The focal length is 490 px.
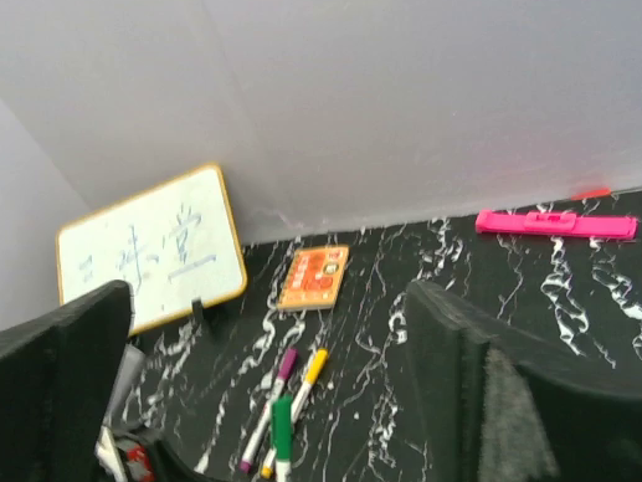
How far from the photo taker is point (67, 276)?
2.395ft

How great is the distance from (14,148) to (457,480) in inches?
33.84

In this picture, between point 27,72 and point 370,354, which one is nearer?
point 370,354

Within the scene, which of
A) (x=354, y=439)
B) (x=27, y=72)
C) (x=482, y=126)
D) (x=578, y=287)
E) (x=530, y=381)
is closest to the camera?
(x=530, y=381)

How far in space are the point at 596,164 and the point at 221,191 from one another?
18.80 inches

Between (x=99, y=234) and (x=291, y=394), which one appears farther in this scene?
(x=99, y=234)

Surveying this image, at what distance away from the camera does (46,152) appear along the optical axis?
0.811 meters

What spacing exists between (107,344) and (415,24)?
0.503 m

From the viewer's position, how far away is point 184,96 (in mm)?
668

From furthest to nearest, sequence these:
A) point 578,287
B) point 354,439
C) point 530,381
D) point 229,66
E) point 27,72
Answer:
point 27,72, point 229,66, point 578,287, point 354,439, point 530,381

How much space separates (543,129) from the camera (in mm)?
561

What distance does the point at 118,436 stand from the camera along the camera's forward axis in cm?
27.0

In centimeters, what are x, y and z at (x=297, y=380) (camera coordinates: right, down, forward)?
(-2.6, 15.0, 52.8)

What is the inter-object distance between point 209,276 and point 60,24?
0.403 meters

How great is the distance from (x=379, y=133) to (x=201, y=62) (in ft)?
0.818

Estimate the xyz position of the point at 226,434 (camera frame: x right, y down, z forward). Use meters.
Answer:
(-0.099, 0.202, 0.508)

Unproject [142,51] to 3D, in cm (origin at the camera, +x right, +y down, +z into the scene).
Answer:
(-24.1, -25.5, 64.0)

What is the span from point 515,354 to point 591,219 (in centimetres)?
51.0

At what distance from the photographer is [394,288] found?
0.579 metres

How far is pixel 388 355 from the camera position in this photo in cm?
50.7

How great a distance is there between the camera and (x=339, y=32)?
0.554 m

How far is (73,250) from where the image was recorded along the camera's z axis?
2.434 feet

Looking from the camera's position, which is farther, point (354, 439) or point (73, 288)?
point (73, 288)
